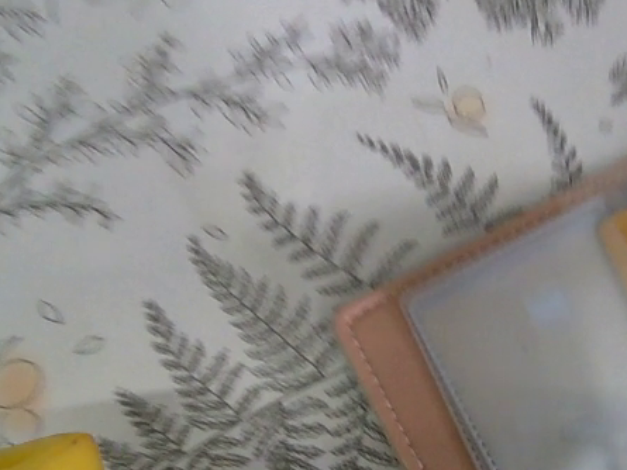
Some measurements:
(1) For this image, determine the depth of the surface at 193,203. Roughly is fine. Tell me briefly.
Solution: Roughly 13 centimetres.
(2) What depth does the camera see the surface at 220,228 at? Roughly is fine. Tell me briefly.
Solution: It's 13 centimetres away.
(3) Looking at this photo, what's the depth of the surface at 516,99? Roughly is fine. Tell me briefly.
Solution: Its depth is about 13 centimetres.
